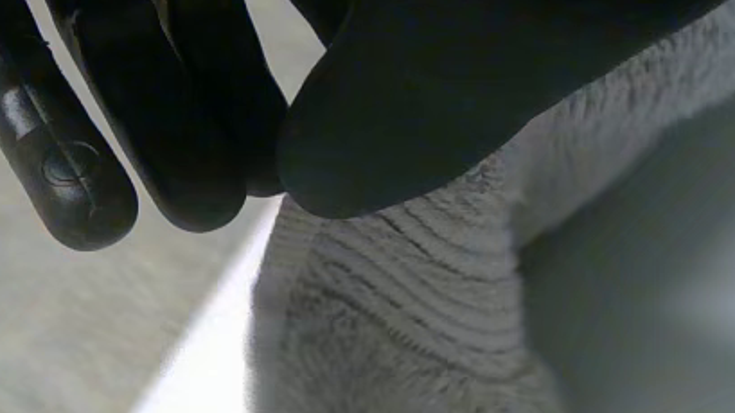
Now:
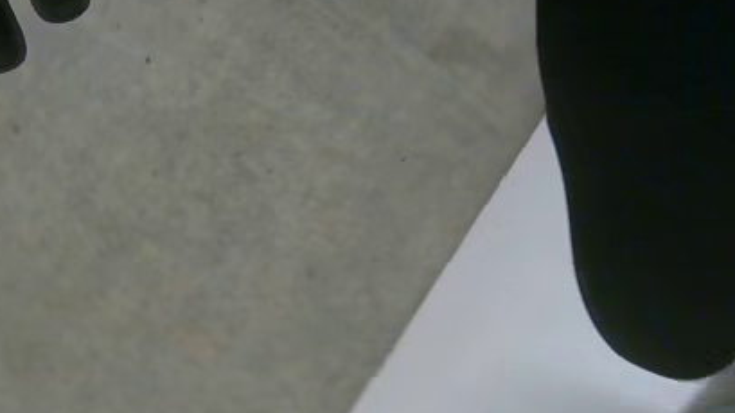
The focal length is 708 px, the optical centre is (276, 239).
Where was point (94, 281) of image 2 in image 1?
out of view
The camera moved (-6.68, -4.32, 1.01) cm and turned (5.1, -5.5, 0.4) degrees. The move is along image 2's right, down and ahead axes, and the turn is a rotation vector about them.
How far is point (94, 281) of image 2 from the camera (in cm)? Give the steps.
Same point in image 1: out of view, so can't triangulate
Depth by eye ≈ 59.5 cm
